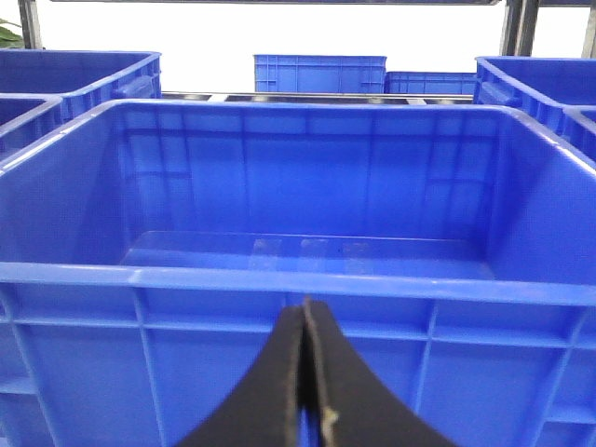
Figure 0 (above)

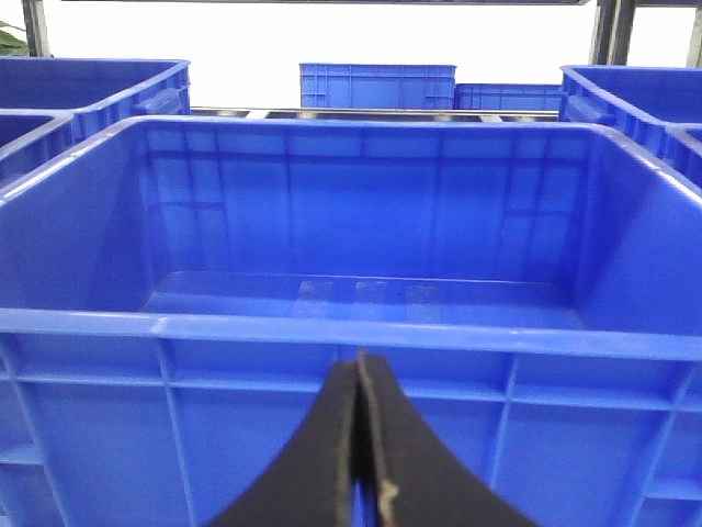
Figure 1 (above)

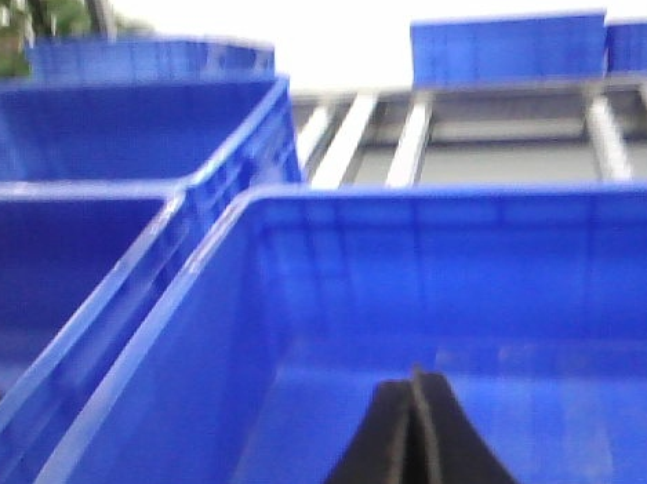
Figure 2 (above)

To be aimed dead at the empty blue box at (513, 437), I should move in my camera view down.
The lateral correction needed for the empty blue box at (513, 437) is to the right.
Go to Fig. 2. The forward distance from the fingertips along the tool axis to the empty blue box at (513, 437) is 35 cm.
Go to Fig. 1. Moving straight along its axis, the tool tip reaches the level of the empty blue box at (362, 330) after 9 cm.
